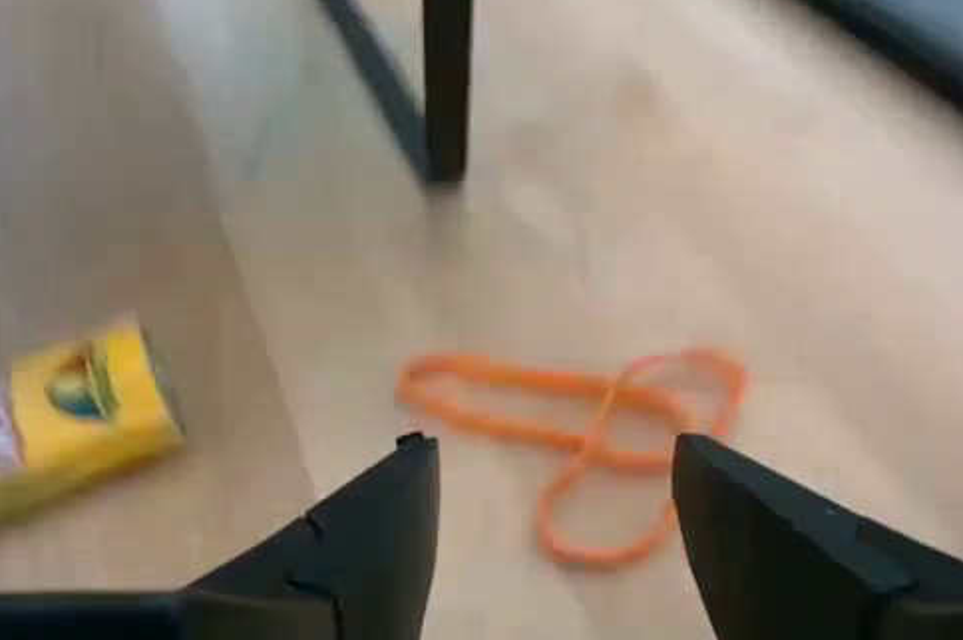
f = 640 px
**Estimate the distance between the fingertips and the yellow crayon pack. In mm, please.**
123 mm

